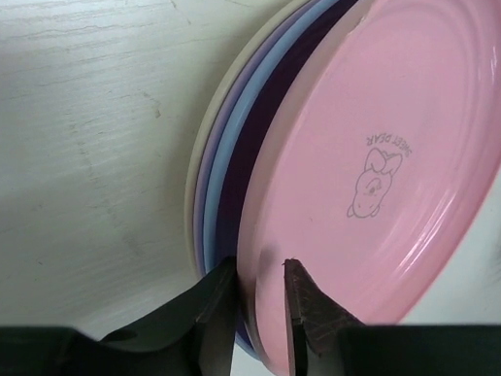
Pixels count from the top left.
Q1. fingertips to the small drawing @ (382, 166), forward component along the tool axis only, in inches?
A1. 3.0 in from the fingertips.

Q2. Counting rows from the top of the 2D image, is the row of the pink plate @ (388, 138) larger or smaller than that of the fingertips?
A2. The row number is smaller for the pink plate @ (388, 138).

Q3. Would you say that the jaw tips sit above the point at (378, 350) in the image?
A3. Yes.

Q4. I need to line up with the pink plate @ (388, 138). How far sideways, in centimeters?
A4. Probably 6.6 cm right.

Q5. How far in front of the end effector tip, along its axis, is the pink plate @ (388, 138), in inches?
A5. Something like 3.2 in.

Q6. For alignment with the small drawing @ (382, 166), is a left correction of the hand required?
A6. No

